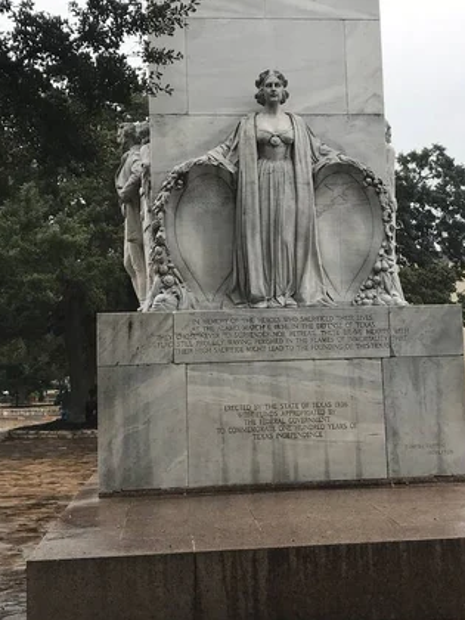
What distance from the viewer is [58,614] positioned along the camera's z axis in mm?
5624

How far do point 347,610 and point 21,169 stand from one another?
6.07 metres

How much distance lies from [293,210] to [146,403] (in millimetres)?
2345

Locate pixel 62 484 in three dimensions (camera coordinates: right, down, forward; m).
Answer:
(-2.92, 3.01, 16.42)

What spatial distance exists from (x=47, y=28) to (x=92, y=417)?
2860 cm

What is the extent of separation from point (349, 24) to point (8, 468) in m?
13.9

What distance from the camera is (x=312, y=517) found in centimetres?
680

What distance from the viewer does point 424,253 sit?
41751 mm

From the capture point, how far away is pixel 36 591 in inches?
221

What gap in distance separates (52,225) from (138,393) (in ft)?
75.7

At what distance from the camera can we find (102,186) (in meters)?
32.3

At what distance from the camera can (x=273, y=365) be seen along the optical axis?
28.1 ft

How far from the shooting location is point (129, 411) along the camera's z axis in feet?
27.7

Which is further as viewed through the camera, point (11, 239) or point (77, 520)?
point (11, 239)

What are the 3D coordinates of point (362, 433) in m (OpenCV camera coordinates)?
(1.18, 1.12, 8.56)

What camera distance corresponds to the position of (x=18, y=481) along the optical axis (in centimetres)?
1726

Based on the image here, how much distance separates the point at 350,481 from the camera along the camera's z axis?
8500 mm

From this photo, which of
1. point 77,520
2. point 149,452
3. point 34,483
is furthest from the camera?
point 34,483

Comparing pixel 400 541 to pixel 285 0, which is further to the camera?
pixel 285 0

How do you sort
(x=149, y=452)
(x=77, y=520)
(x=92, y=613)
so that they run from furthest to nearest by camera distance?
(x=149, y=452) → (x=77, y=520) → (x=92, y=613)

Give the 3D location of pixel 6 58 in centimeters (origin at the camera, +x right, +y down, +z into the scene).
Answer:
(-193, -215, 800)

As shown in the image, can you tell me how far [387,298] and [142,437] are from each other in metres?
2.69
